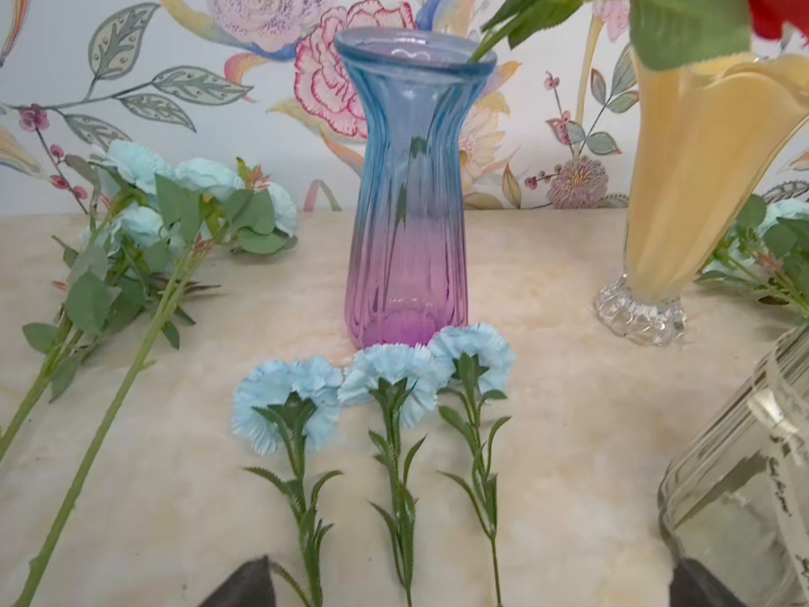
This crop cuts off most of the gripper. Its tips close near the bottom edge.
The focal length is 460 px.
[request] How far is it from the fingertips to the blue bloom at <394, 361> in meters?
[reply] 0.228 m
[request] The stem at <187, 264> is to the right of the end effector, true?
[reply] No
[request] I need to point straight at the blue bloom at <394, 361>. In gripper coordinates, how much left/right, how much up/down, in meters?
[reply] Left by 0.053 m, then down by 0.074 m
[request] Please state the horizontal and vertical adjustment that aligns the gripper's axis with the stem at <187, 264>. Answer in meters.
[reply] Left by 0.237 m, then down by 0.042 m
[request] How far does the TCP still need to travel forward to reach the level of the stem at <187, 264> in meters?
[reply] 0.304 m
